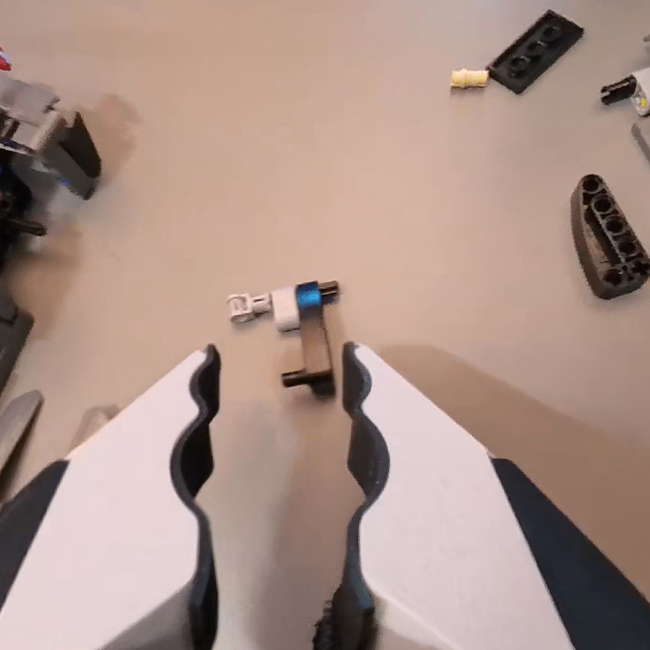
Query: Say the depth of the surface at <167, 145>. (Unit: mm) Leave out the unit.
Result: 223
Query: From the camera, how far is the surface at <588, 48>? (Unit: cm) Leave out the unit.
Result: 21.5
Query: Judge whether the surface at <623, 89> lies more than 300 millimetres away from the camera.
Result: nope
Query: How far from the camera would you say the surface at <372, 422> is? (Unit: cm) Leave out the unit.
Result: 10.1
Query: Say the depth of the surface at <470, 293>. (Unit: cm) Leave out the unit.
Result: 18.4
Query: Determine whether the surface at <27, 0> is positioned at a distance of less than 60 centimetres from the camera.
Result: yep
